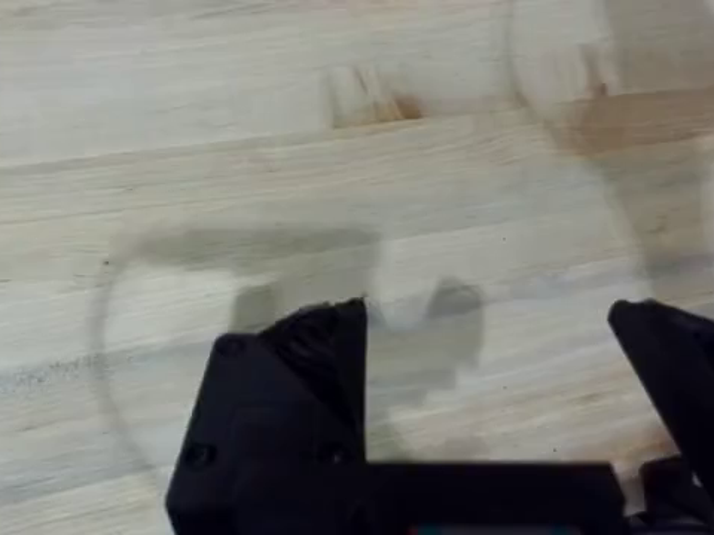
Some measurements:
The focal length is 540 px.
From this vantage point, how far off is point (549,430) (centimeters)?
Approx. 45.0 cm.

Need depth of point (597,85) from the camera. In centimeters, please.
Approx. 45.8 cm.

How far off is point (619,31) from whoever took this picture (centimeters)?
Approx. 46.2 cm.

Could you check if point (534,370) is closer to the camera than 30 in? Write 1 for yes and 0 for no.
1

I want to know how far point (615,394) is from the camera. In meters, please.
Approx. 0.460 m.

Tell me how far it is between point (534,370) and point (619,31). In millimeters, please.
Approx. 298 mm.

